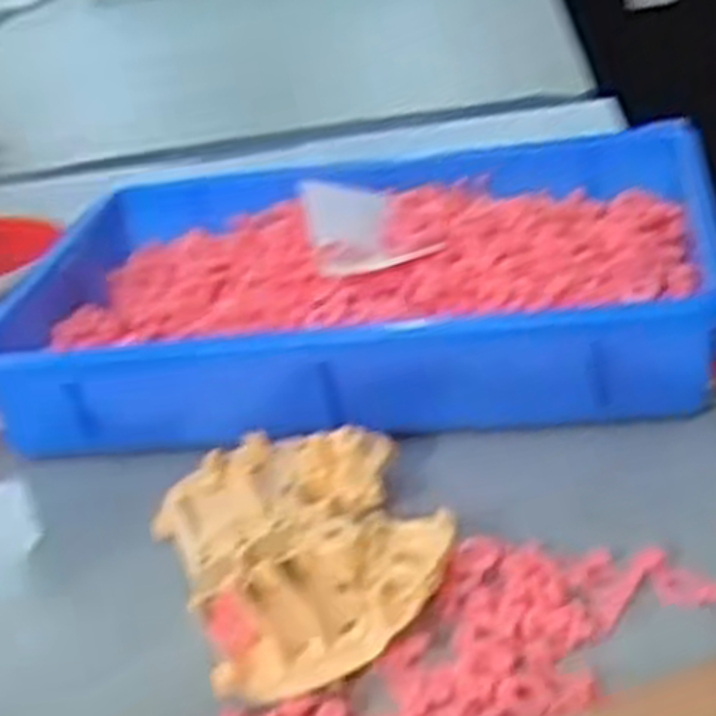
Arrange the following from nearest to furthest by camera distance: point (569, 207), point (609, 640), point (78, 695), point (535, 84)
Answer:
point (609, 640)
point (78, 695)
point (569, 207)
point (535, 84)

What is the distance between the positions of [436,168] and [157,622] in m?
0.373

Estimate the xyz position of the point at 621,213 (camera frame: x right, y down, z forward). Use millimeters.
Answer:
(144, -79, 640)

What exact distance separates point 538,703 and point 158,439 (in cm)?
26.2

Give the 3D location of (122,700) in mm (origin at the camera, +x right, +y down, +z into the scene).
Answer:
(-90, 132, 443)

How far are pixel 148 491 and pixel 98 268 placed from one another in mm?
204

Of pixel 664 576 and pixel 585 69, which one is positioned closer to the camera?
pixel 664 576

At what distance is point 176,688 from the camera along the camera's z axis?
43.8cm

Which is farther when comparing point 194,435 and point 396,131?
point 396,131

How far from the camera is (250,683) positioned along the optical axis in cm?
39.8

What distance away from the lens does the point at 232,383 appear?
21.16 inches

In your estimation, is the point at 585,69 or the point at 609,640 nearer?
the point at 609,640

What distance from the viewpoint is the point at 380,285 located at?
1.960 feet

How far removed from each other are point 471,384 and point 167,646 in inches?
6.91

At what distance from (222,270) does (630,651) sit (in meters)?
0.374

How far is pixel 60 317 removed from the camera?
674 millimetres

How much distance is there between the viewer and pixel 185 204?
29.88 inches

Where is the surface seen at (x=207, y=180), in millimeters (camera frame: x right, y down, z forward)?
(-96, -113, 761)

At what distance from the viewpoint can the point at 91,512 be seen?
1.800 feet

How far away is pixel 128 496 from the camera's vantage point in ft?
1.832

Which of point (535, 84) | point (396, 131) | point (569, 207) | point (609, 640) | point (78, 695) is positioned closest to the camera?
point (609, 640)

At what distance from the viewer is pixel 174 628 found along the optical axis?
46.5cm

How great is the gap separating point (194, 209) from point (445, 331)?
298 millimetres
